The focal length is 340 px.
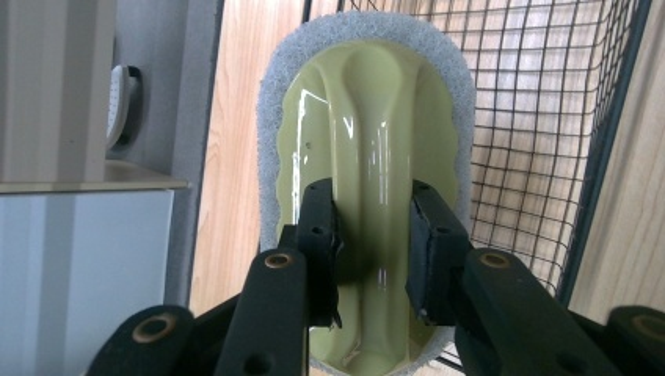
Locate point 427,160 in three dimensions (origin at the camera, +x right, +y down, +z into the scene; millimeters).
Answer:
(29, -9, 105)

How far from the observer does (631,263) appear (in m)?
0.193

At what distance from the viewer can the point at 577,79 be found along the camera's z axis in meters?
0.204

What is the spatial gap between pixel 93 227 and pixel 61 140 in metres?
0.305

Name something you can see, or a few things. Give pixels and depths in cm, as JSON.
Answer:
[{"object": "scrubber", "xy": [369, 118], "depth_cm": 8.8}]

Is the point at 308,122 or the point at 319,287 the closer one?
the point at 319,287

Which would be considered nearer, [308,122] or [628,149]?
[308,122]

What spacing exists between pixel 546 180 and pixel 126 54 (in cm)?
200.5

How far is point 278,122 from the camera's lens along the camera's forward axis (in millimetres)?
116

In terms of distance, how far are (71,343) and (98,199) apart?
53.9 cm

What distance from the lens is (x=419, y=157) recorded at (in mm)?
102

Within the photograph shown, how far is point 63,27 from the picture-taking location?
3.349 feet

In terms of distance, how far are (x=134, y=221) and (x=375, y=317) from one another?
139.4 cm

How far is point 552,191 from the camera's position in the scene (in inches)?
8.39

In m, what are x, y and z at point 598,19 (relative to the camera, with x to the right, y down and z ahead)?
(0.155, -0.099, 0.197)

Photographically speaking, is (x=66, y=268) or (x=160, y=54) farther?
(x=160, y=54)

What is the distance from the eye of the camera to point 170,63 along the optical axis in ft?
4.847

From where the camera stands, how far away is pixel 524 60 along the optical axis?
220 millimetres
